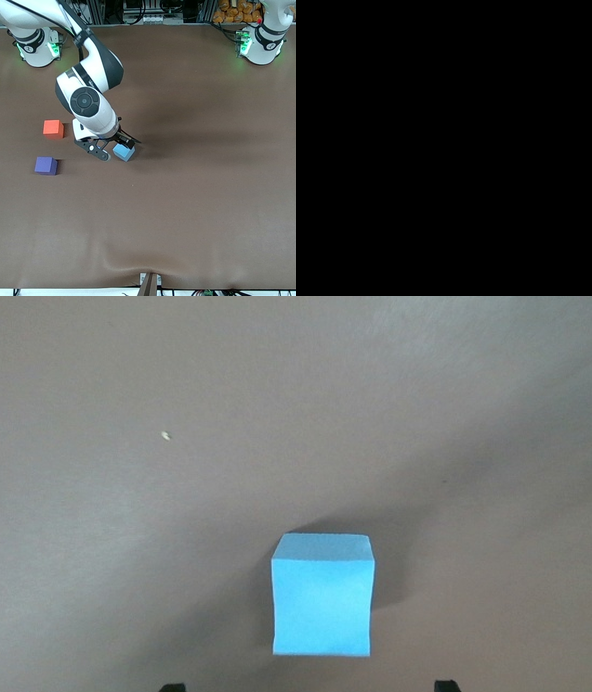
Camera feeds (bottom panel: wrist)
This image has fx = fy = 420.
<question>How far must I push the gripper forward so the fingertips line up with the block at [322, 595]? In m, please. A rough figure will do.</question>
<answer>0.05 metres.</answer>
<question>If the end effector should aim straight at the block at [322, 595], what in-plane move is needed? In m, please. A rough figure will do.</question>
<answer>Right by 0.00 metres, up by 0.02 metres.</answer>
